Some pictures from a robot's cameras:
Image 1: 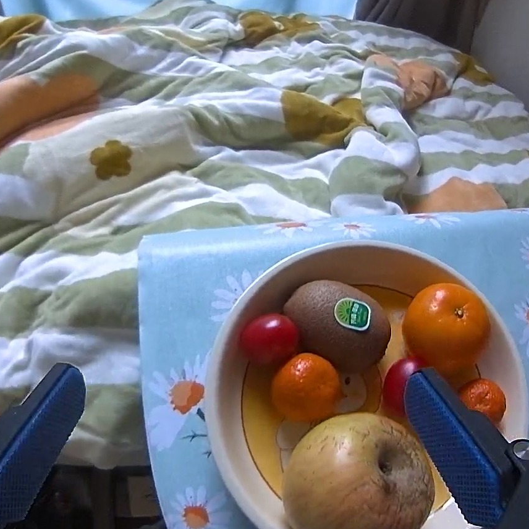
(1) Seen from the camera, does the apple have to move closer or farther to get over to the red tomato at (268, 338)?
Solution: Farther.
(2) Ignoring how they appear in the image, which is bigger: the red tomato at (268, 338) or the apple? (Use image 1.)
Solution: The apple.
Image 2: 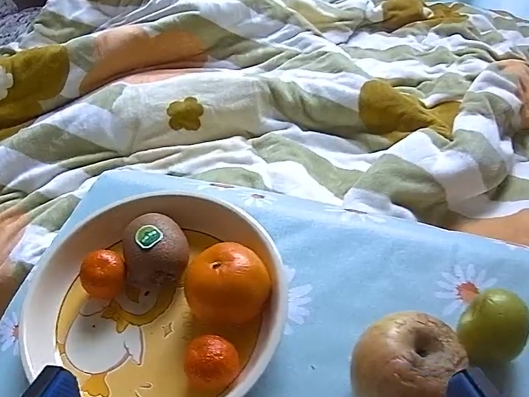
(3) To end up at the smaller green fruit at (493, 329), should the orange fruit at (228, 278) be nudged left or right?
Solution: Right.
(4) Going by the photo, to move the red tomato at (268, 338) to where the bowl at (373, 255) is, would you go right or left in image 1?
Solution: Right.
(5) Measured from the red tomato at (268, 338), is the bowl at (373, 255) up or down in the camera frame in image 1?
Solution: Up.
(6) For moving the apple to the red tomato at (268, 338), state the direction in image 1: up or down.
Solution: Up.
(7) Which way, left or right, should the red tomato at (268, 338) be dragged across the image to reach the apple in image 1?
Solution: Right.
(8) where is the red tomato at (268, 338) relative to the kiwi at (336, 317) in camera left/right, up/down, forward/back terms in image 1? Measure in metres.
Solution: Left by 0.037 m, then down by 0.010 m, then back by 0.003 m.
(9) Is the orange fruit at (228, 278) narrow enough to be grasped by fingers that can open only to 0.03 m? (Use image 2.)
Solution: No.
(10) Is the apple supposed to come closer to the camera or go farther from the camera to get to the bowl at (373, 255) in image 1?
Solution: Farther.
